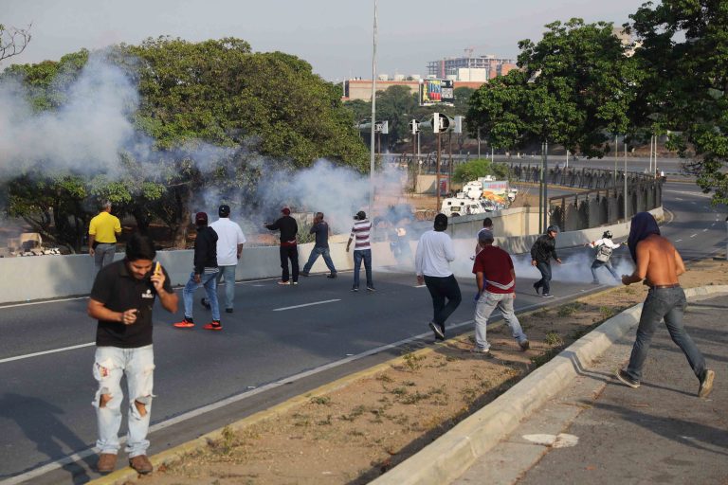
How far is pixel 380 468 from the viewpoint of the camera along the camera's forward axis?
6.89 m

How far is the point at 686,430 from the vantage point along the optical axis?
8055 millimetres

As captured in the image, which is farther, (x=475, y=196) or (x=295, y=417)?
(x=475, y=196)

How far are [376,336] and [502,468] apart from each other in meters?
7.47

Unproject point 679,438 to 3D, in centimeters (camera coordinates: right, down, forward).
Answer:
(257, 160, 779)

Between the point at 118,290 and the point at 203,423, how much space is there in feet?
7.62

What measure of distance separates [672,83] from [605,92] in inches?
80.2

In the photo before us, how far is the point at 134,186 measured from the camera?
33250 mm

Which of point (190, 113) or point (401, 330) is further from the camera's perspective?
point (190, 113)

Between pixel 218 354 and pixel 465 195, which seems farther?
pixel 465 195

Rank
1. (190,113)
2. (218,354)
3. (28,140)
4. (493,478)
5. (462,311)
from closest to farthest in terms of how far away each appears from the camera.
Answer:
(493,478) → (218,354) → (462,311) → (28,140) → (190,113)

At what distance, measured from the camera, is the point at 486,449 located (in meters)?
7.34

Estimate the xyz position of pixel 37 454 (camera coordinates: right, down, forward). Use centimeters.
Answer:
(-255, 165, 745)

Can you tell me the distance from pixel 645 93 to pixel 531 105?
355 cm

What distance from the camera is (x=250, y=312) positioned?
1664 cm

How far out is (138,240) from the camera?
21.7ft

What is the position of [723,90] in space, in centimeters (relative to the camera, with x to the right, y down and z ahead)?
(1122, -474, 2977)

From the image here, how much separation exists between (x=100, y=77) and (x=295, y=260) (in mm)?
14882

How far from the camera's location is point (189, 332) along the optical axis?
1390cm

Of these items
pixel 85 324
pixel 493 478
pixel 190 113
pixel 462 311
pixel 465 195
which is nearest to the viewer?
pixel 493 478

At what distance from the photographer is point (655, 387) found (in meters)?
9.87

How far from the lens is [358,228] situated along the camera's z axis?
21.2 m

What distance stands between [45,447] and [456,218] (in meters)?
38.5
